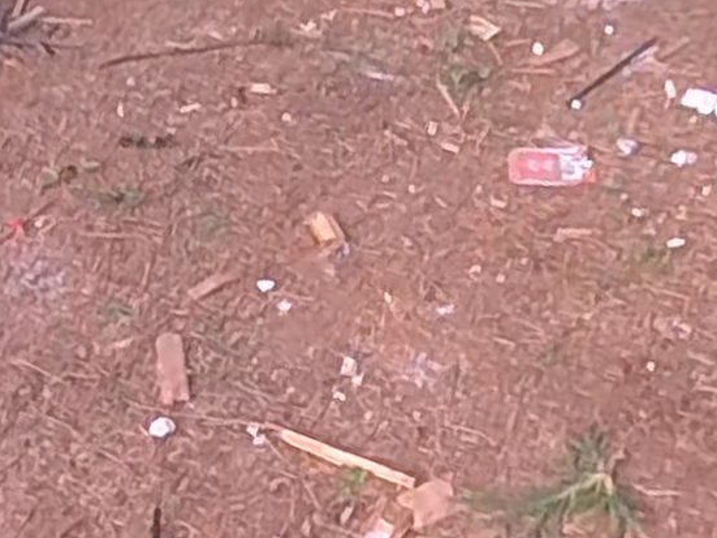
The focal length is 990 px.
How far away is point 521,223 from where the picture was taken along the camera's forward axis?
1.069 meters

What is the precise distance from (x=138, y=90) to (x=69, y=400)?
1.598ft

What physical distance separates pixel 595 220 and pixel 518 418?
284 mm

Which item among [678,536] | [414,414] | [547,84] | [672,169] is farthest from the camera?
[547,84]

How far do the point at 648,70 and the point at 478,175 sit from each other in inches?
11.92

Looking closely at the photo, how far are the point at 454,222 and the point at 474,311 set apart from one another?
0.450 ft

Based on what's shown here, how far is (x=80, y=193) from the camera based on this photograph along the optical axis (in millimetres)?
1098

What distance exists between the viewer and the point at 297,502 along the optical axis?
2.716 feet

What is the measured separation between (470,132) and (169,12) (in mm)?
482

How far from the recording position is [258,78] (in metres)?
1.260

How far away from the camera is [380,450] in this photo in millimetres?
863

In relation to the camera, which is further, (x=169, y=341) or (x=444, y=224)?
(x=444, y=224)

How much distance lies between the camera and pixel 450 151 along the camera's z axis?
45.67 inches

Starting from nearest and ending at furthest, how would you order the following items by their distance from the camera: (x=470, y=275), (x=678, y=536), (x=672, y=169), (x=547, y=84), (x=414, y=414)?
(x=678, y=536) < (x=414, y=414) < (x=470, y=275) < (x=672, y=169) < (x=547, y=84)

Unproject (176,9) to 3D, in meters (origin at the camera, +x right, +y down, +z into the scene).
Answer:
(-0.257, -0.367, 1.373)

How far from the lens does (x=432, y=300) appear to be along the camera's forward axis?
977 mm

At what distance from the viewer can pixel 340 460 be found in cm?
85.6

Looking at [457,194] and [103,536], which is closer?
[103,536]

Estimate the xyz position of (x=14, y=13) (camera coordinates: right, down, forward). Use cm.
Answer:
(-48.5, -36.1, 135.0)

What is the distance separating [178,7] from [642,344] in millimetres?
805

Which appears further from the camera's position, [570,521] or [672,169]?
[672,169]

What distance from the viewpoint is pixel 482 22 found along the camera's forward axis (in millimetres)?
1363

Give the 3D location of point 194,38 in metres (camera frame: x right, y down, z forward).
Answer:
(-0.223, -0.314, 1.326)
